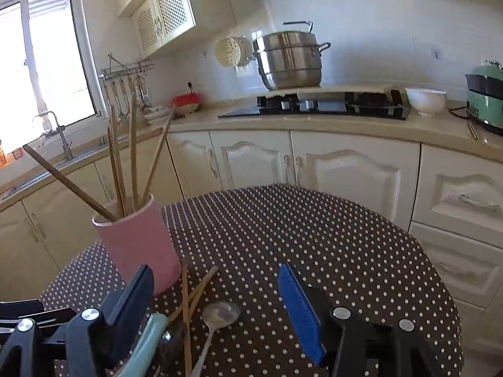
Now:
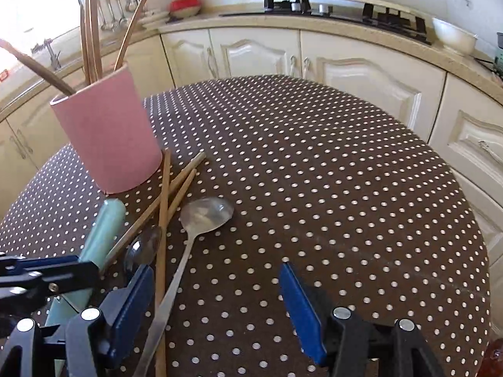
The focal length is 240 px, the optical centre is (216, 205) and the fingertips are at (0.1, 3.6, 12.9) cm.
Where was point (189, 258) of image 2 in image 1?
[210, 345]
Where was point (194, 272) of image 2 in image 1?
[215, 354]
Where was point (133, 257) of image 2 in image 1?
[165, 345]
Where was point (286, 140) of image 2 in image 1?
[280, 251]
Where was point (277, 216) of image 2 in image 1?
[273, 312]
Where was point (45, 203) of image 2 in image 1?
[79, 297]
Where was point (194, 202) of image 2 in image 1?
[211, 305]
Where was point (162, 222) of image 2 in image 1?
[185, 318]
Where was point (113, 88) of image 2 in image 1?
[145, 218]
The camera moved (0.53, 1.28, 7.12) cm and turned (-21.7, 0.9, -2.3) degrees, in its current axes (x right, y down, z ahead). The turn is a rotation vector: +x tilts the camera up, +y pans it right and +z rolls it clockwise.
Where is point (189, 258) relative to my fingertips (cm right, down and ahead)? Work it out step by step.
In image 1: (210, 345)
Lens distortion: too large to triangulate
Estimated depth: about 16.3 cm
Right of the camera = (x - centre x) * depth / focal length = (189 - 216) * 16.3 / 240 = -1.8 cm
Down from the camera = (y - centre y) * depth / focal length = (258 - 205) * 16.3 / 240 = 3.6 cm
Offset = (right, down, depth) - fingertips = (-1.8, 3.6, 16.3) - (0.1, 3.6, 12.9) = (-1.9, 0.0, 3.4) cm
Between the fingers? no
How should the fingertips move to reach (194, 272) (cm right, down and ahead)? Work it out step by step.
In image 1: (215, 354)
Lens distortion: too large to triangulate
Estimated depth: about 15.5 cm
Right of the camera = (x - centre x) * depth / focal length = (194 - 216) * 15.5 / 240 = -1.4 cm
Down from the camera = (y - centre y) * depth / focal length = (272 - 205) * 15.5 / 240 = 4.3 cm
Offset = (right, down, depth) - fingertips = (-1.4, 4.3, 15.5) - (0.1, 3.6, 12.9) = (-1.5, 0.7, 2.6) cm
Between the fingers? no
